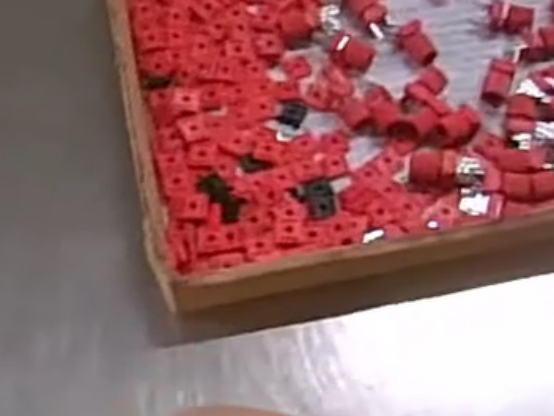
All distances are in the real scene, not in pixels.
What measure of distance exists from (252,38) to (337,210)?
11.8cm

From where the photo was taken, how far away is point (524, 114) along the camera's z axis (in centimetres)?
51.0

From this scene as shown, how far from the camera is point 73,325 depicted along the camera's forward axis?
476 mm

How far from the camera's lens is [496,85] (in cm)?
52.6

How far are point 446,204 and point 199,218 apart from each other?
12.2cm

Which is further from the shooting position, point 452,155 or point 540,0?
point 540,0

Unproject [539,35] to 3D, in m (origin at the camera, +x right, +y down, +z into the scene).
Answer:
(0.144, -0.094, 0.537)

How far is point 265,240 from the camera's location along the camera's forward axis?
0.478 metres

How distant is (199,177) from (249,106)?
5.3cm

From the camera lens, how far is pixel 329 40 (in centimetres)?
53.5

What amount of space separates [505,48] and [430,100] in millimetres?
59

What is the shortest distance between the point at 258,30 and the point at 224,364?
0.190 metres

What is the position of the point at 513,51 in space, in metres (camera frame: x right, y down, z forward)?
(0.128, -0.085, 0.531)

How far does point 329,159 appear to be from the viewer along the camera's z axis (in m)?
0.505

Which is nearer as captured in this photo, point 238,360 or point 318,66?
point 238,360

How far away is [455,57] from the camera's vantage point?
0.537 metres

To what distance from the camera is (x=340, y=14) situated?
0.544 meters

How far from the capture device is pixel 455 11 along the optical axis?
55.4cm

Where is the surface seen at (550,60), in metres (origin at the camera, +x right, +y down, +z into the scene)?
(0.148, -0.080, 0.531)

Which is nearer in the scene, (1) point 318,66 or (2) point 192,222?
(2) point 192,222

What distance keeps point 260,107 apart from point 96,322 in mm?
141
